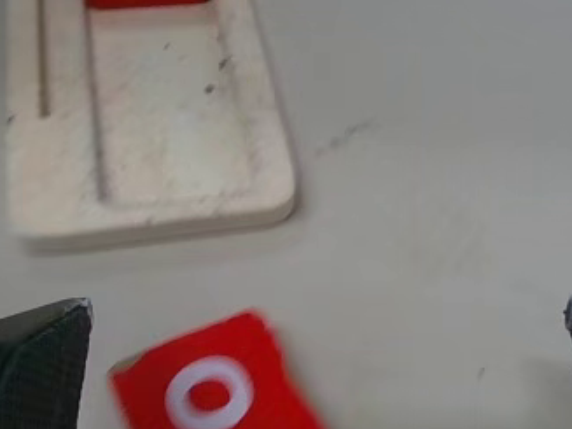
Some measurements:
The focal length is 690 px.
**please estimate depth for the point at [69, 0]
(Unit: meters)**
Somewhere near 0.172 meters.

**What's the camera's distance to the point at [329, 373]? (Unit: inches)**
About 5.0 inches.

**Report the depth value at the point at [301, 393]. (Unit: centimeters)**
Its depth is about 12.4 centimeters.

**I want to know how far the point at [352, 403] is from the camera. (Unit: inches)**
Its depth is about 4.9 inches.

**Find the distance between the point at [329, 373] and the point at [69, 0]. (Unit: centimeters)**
They're about 11.3 centimeters apart.

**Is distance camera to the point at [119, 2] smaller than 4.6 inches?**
Nope.

